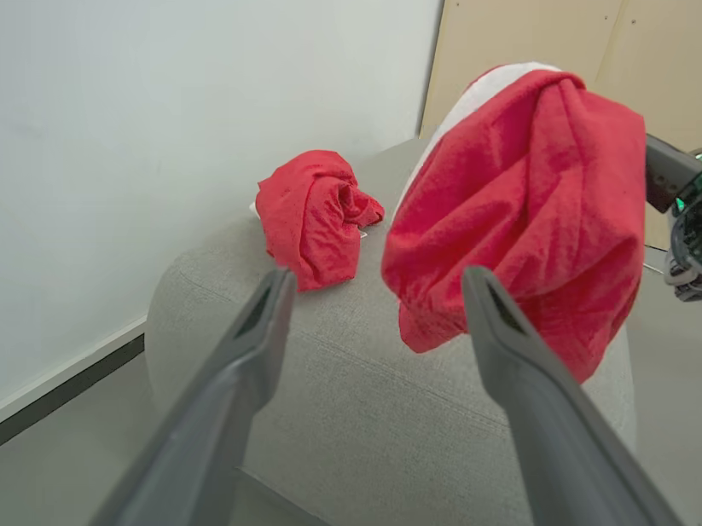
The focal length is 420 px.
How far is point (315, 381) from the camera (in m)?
0.409
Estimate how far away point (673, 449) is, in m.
0.756
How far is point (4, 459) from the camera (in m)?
0.565
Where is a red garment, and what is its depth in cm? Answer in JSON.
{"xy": [313, 207], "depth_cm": 42.4}
